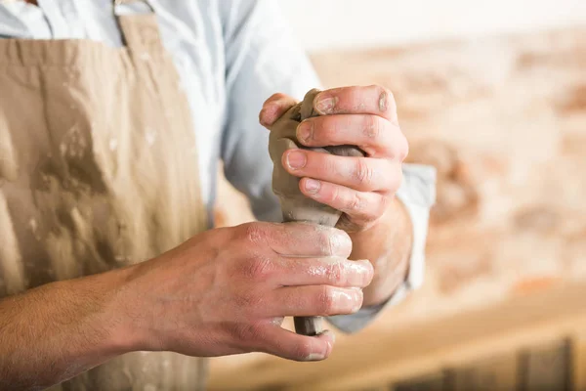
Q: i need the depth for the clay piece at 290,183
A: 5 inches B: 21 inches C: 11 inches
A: B
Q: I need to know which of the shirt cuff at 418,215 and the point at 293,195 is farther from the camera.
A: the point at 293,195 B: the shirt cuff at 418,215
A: B
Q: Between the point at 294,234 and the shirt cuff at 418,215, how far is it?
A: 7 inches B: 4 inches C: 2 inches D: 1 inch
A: A
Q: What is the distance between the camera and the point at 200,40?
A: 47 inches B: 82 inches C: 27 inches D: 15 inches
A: C
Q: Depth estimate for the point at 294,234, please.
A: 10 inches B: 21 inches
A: B
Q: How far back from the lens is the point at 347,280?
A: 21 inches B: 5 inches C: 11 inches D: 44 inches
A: A
